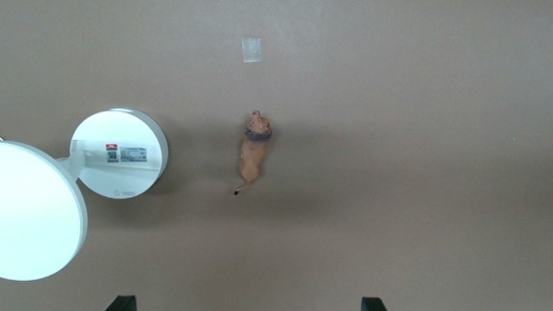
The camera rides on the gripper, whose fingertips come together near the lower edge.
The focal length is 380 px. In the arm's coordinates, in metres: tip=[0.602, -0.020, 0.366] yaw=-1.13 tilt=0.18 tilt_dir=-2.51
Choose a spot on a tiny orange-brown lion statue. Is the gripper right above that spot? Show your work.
Tiny orange-brown lion statue: pixel (258, 128)
Where the gripper would land: (256, 145)
Error right in the image ≈ 0.003 m
Error up in the image ≈ 0.024 m
Image right, in the arm's axes = (cos(yaw), sin(yaw)) = (cos(-1.13), sin(-1.13)) = (0.427, -0.904)
Image up, in the arm's axes = (-sin(yaw), cos(yaw)) = (0.904, 0.427)
Move = error right · image right + error up · image up = 0.003 · (0.427, -0.904) + 0.024 · (0.904, 0.427) = (0.023, 0.008) m
Goal = tip + move = (0.602, -0.020) + (0.023, 0.008) = (0.625, -0.012) m
Length of the move = √(0.023² + 0.008²) = 0.024 m
Lined up (within 0.02 m)? 0.024 ≥ 0.02, so no
